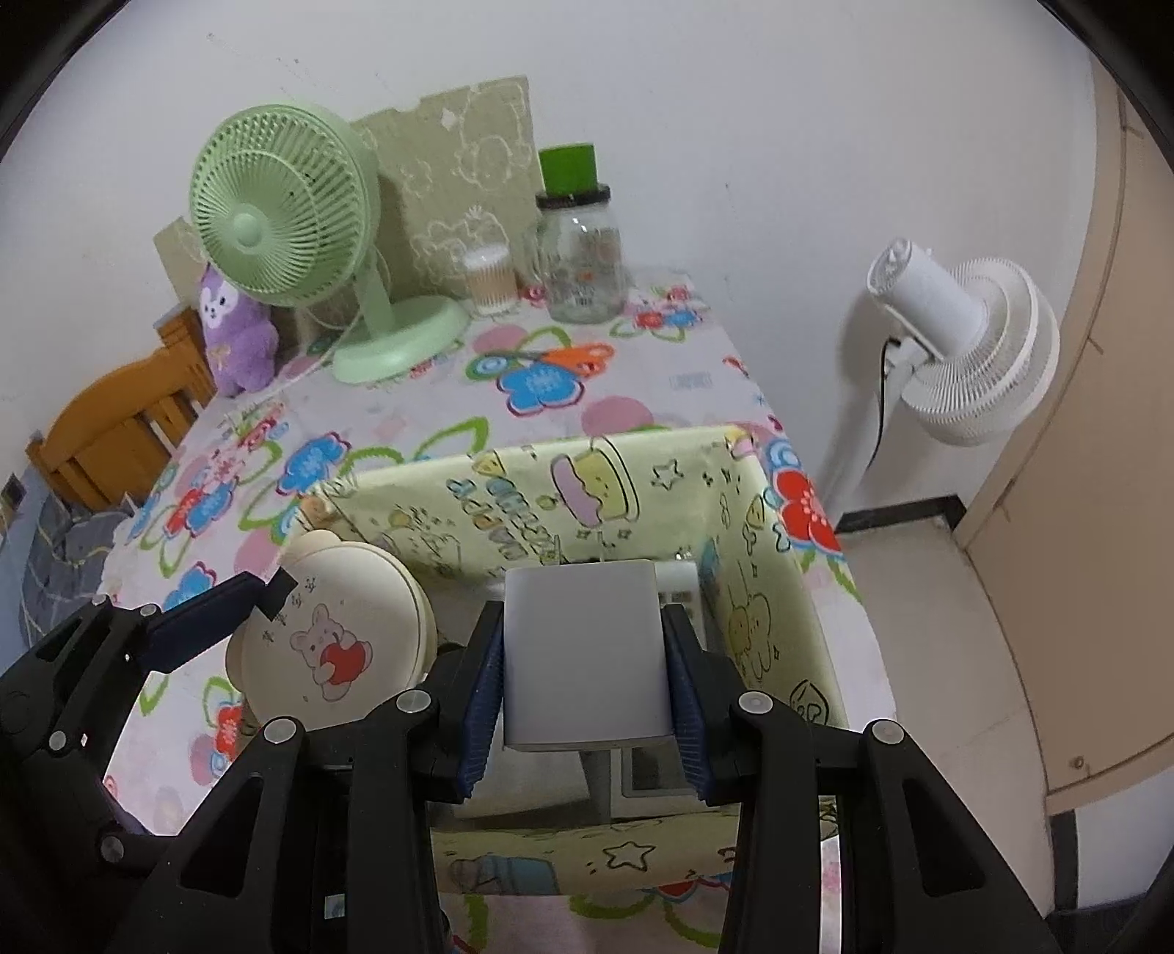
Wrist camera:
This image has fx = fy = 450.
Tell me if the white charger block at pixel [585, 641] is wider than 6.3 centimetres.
no
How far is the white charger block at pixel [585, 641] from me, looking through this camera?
10.2 centimetres
